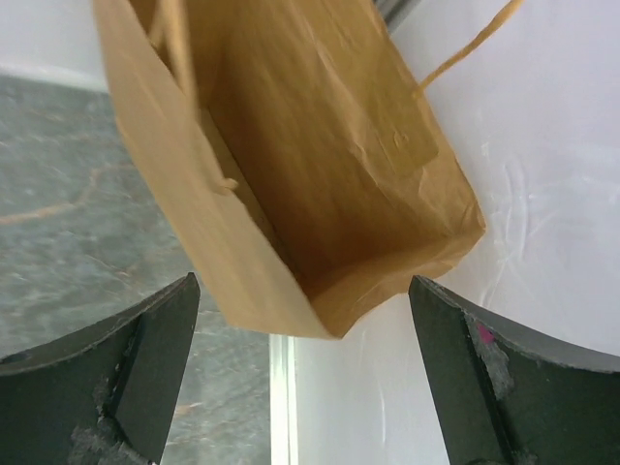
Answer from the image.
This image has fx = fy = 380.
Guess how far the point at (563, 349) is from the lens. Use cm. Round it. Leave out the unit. 8
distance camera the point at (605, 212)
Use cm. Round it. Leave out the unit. 18
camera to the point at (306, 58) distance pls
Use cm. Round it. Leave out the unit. 30
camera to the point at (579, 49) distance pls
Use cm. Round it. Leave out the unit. 20
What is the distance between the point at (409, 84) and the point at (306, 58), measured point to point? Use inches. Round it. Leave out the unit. 4
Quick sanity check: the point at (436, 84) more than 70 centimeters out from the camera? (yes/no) no
